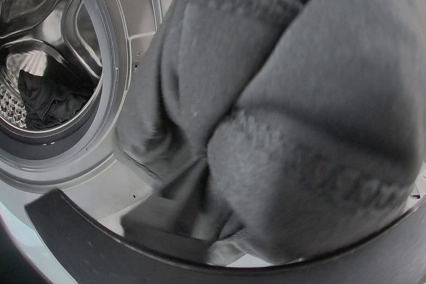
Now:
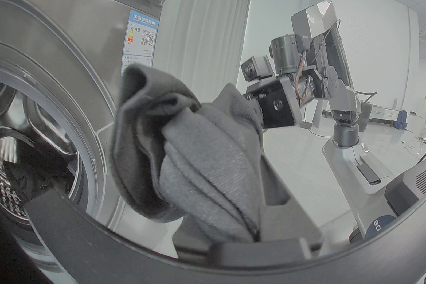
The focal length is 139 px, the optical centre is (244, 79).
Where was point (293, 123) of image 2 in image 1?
moved
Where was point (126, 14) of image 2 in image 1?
out of view
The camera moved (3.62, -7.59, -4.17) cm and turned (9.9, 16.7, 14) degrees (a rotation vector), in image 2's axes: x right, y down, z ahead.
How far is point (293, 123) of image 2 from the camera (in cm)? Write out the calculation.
Same point in image 1: it moved, so can't triangulate
Depth by eye ≈ 13.1 cm
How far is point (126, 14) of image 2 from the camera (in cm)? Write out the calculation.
Same point in image 1: out of view, so can't triangulate
Depth by eye ≈ 16.4 cm
